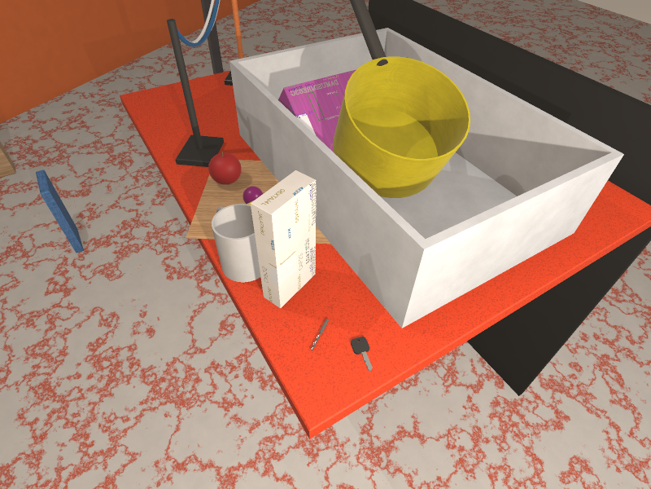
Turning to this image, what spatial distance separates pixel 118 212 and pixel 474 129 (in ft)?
5.552

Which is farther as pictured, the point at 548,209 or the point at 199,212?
the point at 199,212

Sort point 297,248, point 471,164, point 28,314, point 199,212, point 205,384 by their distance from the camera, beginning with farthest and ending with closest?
point 28,314
point 205,384
point 471,164
point 199,212
point 297,248

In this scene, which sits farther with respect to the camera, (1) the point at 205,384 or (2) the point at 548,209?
(1) the point at 205,384

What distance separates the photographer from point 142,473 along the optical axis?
120.0 cm

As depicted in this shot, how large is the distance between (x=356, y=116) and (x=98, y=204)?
1.685 meters

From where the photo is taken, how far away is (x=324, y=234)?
74.0 cm

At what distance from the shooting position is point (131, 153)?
228.9 centimetres

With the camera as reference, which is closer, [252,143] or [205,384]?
[252,143]

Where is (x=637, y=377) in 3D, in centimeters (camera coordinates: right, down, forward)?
(107.8, 46.0, 143.9)

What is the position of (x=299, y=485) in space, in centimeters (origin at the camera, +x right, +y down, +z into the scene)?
(-7.5, 68.5, 118.7)

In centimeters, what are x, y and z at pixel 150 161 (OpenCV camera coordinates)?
(-94.4, -44.4, 224.1)

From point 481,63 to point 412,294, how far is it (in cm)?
75.6

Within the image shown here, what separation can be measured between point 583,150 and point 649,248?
62.56 inches

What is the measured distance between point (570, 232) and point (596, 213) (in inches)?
4.13

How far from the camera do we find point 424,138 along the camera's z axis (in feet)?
2.498

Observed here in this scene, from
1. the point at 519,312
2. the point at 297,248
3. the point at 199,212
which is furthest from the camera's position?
the point at 519,312

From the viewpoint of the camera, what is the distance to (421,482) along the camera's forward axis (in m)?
1.200

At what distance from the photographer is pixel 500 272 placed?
0.688 metres

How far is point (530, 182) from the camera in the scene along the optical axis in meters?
0.789

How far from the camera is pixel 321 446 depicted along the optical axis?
126.1 cm

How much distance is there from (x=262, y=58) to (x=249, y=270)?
0.475 metres

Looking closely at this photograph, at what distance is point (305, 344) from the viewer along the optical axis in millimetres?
592
